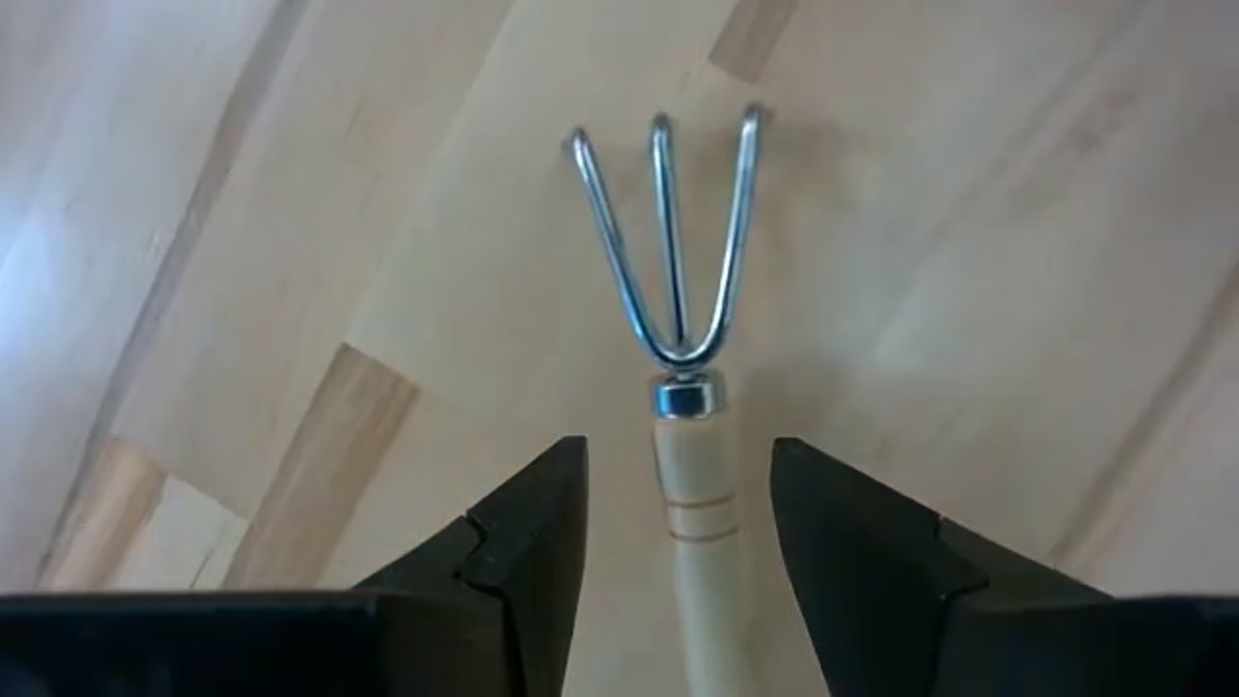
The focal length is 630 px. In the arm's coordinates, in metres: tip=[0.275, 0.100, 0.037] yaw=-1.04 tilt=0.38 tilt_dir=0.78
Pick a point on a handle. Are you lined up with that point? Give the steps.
Handle: pixel (692, 523)
Where the gripper would land: (683, 454)
Gap right in the image ~ 0.001 m
Gap up in the image ~ -0.014 m
Image right, in the arm's axes = (cos(yaw), sin(yaw)) = (cos(-1.04), sin(-1.04)) = (0.506, -0.862)
Image up, in the arm's axes = (-sin(yaw), cos(yaw)) = (0.862, 0.506)
Move = gap right * image right + gap up * image up = 0.001 * (0.506, -0.862) + (-0.014) * (0.862, 0.506) = (-0.012, -0.008) m
Target = tip + move = (0.275, 0.100) + (-0.012, -0.008) = (0.263, 0.092) m
Distance to move = sqrt((-0.012)**2 + (-0.008)**2) = 0.014 m
Lined up (within 0.02 m)? 0.014 < 0.02, so yes
